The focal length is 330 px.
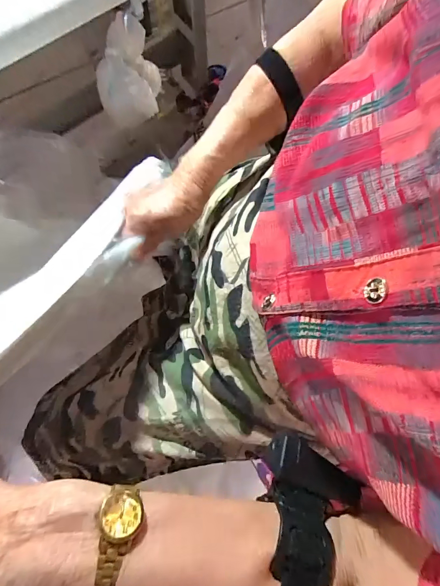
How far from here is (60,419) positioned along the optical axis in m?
0.42

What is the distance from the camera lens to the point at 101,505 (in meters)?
0.20

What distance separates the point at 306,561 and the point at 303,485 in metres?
0.05

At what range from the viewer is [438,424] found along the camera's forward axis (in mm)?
149

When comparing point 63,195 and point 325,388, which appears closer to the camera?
point 325,388

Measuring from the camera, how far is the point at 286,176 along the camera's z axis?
0.23m

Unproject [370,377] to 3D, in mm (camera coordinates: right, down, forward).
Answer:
(80, 44, 175)

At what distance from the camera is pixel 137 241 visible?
1.159ft

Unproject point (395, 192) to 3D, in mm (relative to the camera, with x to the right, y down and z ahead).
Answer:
(93, -54, 172)

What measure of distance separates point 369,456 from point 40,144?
0.99 m

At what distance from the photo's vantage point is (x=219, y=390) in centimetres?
36.4

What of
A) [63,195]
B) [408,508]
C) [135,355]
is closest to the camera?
[408,508]

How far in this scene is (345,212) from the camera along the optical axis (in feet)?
0.64

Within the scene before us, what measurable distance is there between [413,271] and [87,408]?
1.312ft

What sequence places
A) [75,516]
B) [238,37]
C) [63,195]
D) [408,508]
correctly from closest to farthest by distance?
[408,508] → [75,516] → [63,195] → [238,37]

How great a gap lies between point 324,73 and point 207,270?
0.753ft

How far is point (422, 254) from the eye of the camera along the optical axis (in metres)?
0.16

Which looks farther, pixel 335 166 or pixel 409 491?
pixel 335 166

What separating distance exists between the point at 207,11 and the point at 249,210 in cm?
95.7

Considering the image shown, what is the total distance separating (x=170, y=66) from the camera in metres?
0.91

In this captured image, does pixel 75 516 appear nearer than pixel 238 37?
Yes

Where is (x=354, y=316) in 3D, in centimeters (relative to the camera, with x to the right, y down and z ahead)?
(8.0, 1.4, 19.4)

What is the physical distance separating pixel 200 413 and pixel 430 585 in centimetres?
24.2
